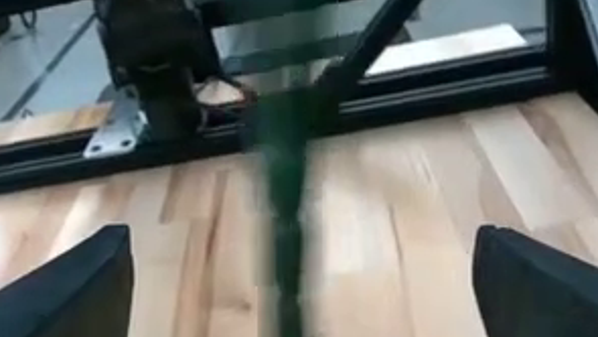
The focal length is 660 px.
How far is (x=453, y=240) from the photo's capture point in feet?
1.46

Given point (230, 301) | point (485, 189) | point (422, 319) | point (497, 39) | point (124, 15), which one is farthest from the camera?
point (497, 39)

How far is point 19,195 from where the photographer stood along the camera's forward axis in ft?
1.99

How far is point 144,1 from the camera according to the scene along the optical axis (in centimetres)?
54.4

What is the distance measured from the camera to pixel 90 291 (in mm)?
82

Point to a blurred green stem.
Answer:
(282, 175)

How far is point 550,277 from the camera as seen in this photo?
0.09 m

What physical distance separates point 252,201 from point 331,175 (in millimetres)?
69

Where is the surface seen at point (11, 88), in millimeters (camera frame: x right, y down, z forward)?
(-1462, -405, 3202)

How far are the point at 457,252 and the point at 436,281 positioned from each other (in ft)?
0.10

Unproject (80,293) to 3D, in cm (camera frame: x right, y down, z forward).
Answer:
(-2.7, 1.5, 7.8)

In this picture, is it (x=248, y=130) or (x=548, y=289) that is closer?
(x=548, y=289)

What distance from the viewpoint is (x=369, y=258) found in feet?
1.45

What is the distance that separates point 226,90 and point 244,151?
0.10 metres

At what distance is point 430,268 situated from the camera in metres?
0.42

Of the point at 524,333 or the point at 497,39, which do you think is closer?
the point at 524,333

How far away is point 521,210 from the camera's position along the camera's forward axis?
45.9 centimetres

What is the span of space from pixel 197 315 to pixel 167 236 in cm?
10.0
